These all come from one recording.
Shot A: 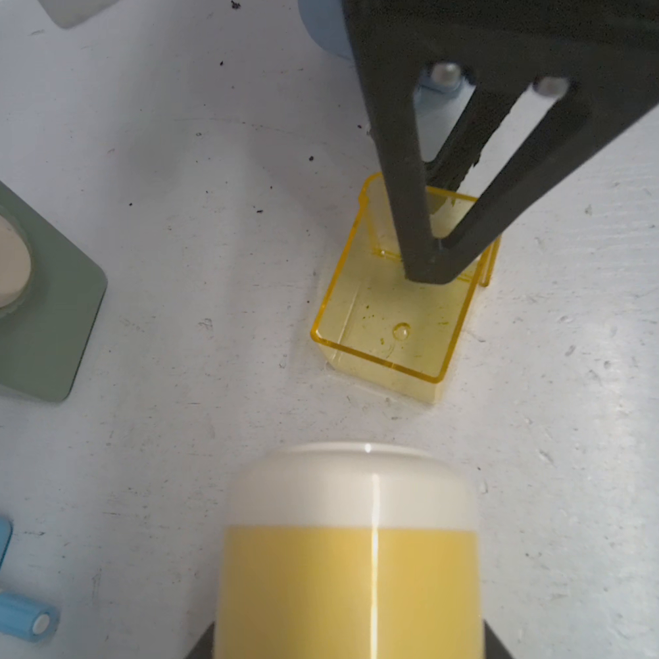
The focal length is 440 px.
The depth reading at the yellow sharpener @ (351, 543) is 7 cm.
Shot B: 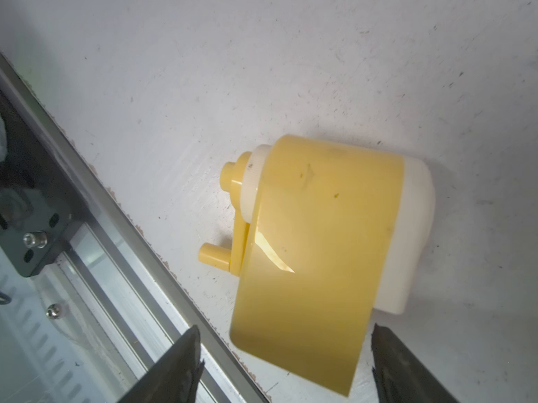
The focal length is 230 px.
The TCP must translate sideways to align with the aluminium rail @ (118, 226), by 11 cm left.
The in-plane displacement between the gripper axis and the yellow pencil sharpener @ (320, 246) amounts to 1 cm right and 4 cm up.
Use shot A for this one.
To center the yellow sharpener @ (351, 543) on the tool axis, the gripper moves 0 cm right and 4 cm up.
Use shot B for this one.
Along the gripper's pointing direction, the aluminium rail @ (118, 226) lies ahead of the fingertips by 7 cm.
